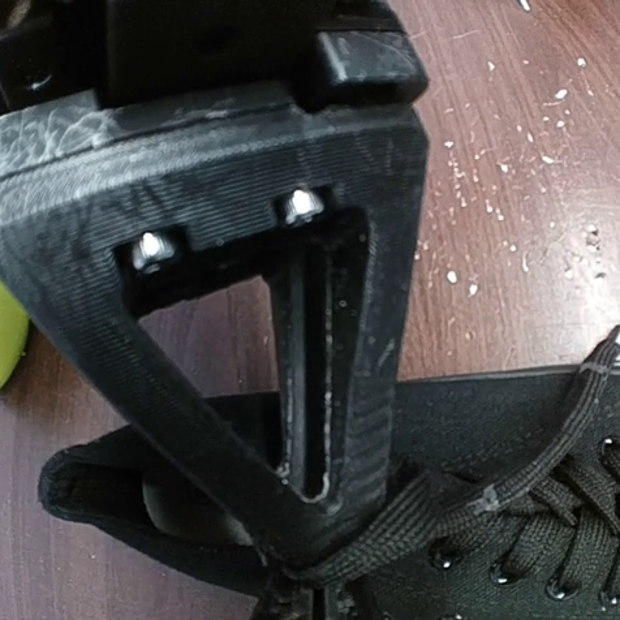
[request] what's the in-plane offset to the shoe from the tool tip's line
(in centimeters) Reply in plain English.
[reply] Correction is 5.9 cm right and 1.0 cm up.
